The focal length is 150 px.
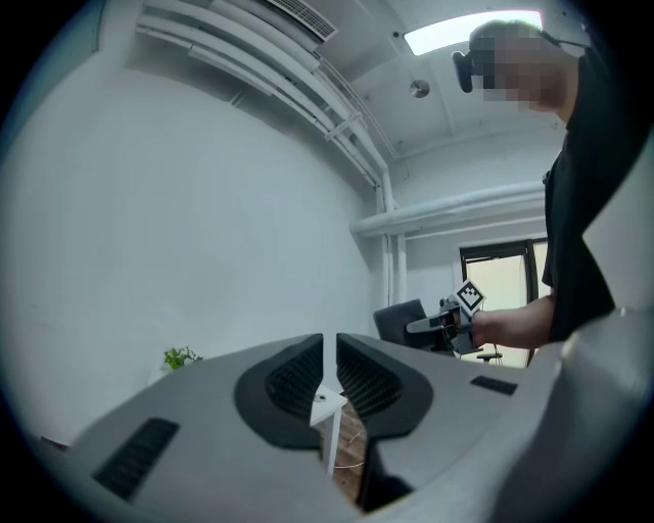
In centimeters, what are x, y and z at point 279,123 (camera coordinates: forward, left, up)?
(116.5, 46.2, 133.1)

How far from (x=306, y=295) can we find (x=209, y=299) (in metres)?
0.70

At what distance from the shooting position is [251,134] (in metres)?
0.96

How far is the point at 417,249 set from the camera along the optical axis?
5.636 ft

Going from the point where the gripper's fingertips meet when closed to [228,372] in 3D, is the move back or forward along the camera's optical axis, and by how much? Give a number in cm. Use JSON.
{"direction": "back", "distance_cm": 5.2}

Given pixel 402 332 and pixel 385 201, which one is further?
pixel 385 201

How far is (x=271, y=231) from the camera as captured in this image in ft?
3.49

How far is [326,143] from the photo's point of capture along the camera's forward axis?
66.09 inches

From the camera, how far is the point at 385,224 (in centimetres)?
157.1

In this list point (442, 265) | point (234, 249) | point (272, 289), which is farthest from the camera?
point (442, 265)

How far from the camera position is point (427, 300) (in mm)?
1545

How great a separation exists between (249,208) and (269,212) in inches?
5.85

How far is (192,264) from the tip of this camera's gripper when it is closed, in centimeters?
92.6

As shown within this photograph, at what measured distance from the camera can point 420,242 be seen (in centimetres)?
171.0

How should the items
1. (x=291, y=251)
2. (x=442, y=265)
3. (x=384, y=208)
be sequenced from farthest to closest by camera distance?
(x=384, y=208) > (x=442, y=265) > (x=291, y=251)

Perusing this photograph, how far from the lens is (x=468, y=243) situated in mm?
1367

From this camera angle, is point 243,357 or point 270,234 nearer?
point 243,357

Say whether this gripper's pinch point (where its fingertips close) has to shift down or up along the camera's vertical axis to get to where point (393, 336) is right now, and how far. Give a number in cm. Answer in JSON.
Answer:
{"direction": "down", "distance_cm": 12.4}

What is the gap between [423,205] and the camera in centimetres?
129.5

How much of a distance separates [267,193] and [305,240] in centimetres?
48.0

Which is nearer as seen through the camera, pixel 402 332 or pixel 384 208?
pixel 402 332

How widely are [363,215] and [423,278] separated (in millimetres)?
1152

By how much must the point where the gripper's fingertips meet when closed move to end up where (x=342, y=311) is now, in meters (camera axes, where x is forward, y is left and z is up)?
(1.444, -0.153, -0.472)

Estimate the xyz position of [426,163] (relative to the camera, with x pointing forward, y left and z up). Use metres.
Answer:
(1.610, -1.287, 1.257)

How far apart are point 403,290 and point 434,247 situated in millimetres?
646

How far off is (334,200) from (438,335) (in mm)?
1609

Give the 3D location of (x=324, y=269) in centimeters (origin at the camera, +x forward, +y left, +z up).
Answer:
(142.2, 2.7, -8.0)
